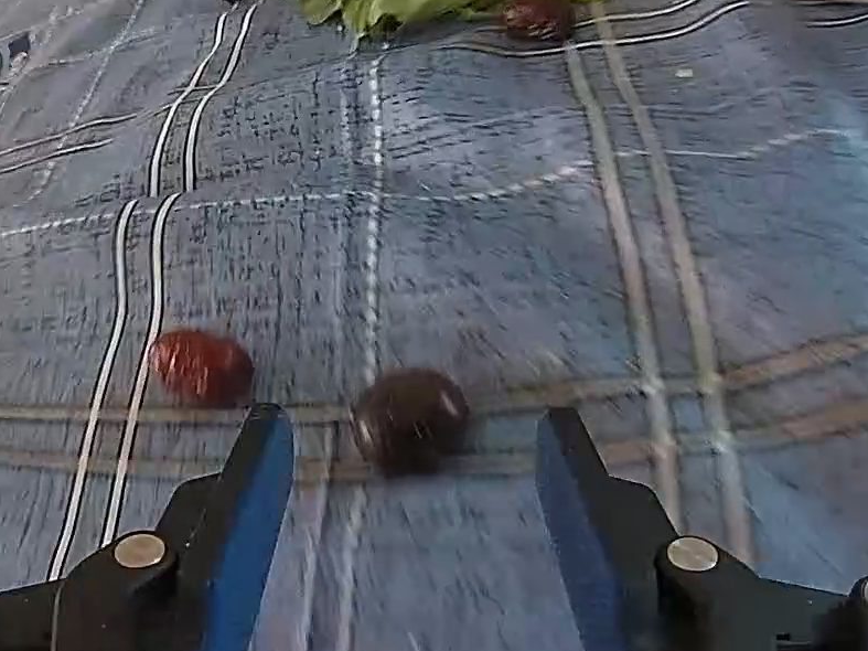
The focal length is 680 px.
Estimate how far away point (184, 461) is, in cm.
16.8
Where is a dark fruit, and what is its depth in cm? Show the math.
Position in the image: (409, 420)
Edge pixels: (352, 422), (468, 422)
Size in pixels = 468 - 352 = 116 px
Physical size ≈ 2.6 cm
Distance from the camera = focal length × physical size / size in pixels = 680 × 2.6 / 116 = 15.2 cm
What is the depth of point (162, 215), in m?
0.222
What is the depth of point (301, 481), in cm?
15.9
